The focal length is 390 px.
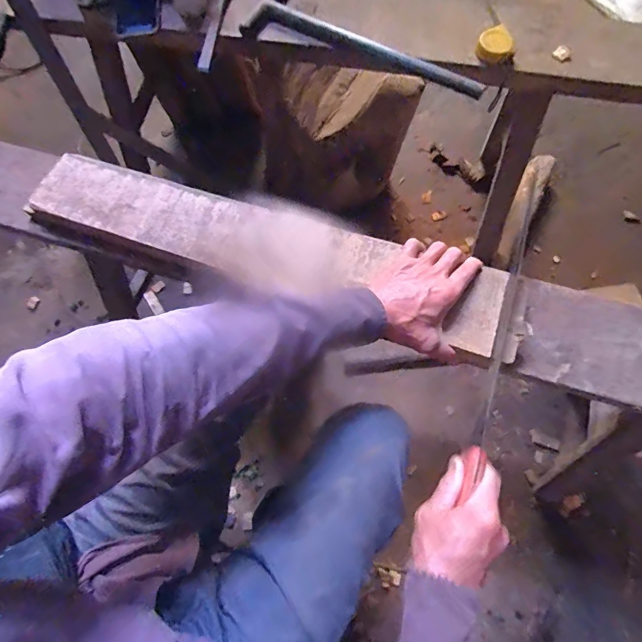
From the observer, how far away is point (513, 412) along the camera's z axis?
0.892 meters

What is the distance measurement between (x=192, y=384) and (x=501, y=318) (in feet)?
1.160

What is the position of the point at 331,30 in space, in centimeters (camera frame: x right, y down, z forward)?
(1.8, -48.8, 65.2)

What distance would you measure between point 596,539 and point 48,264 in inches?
60.94

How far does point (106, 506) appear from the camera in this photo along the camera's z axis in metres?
0.429

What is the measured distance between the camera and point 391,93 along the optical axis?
79.0cm

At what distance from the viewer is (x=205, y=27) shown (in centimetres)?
67.5

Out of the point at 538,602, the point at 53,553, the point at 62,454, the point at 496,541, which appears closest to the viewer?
the point at 62,454

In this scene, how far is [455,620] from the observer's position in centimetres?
32.3

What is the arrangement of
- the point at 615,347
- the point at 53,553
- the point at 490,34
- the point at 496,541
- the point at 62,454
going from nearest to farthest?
the point at 62,454 → the point at 496,541 → the point at 53,553 → the point at 615,347 → the point at 490,34

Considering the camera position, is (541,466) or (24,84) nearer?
(541,466)

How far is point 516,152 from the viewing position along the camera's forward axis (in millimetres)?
791

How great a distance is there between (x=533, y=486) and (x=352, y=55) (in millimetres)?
943

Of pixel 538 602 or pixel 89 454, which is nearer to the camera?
pixel 89 454

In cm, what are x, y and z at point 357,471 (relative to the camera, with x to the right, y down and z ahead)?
(4.1, 16.8, 43.4)

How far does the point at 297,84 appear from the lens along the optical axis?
83.7 centimetres

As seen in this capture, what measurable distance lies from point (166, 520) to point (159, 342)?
0.880 ft

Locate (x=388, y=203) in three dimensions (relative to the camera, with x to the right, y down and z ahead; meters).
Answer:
(0.193, -0.335, 1.107)

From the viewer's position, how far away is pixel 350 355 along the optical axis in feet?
2.974

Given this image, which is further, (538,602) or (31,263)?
(31,263)

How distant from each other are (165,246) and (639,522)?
3.523ft

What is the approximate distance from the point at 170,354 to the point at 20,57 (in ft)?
4.951

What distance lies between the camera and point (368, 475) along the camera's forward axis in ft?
1.416
